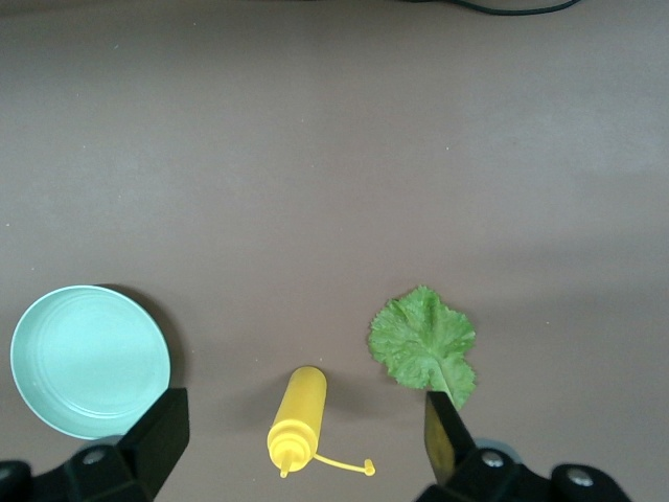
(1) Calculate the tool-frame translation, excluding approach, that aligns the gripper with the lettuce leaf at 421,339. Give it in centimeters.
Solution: right 11.6cm and down 8.2cm
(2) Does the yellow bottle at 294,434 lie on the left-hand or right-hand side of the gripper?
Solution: left
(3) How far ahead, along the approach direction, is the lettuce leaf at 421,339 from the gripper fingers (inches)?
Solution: 12.5in
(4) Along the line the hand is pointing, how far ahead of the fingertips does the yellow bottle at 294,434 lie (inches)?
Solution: 7.4in
